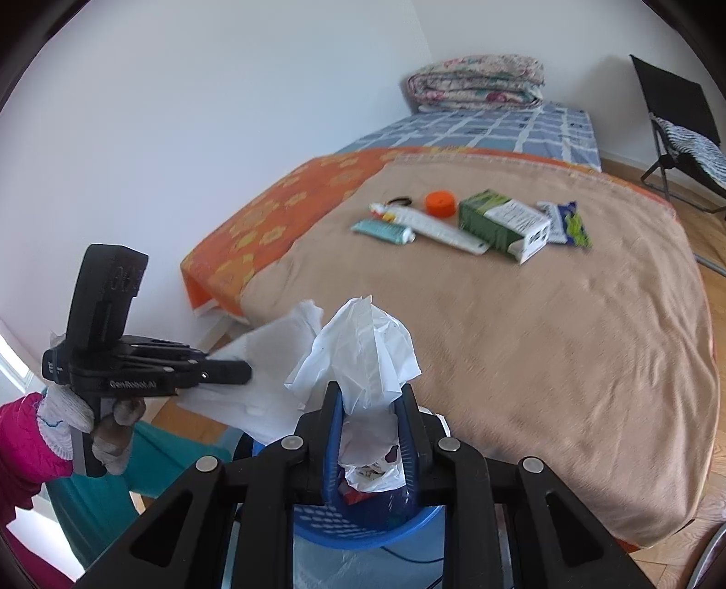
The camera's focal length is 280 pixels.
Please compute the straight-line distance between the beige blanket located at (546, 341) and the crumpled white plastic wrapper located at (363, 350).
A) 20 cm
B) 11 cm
A
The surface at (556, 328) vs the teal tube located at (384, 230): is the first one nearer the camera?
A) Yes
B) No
A
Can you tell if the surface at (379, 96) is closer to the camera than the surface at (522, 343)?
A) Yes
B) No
B
